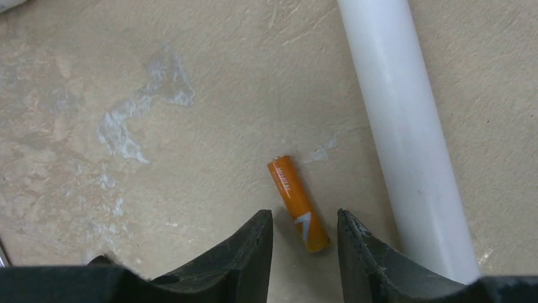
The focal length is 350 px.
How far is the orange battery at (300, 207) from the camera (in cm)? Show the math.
Real size ≈ 4.4 cm
Edges: (277, 158), (321, 250)
Apparent size = sqrt((321 - 277)^2 + (250 - 158)^2) = 102 px
Depth = focal length * real size / apparent size = 350 * 4.4 / 102 = 15.1 cm
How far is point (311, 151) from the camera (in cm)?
15.6
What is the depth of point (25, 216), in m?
0.18
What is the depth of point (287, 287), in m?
0.16
